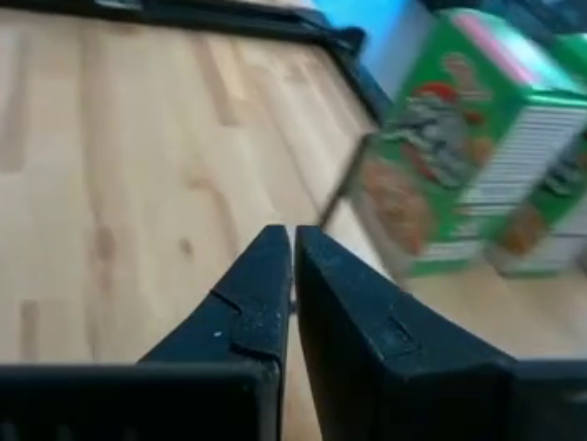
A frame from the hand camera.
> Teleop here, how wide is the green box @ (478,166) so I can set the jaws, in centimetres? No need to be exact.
8 centimetres.
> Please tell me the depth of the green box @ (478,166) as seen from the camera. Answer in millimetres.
239 millimetres.
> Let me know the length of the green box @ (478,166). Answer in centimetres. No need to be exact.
13 centimetres.
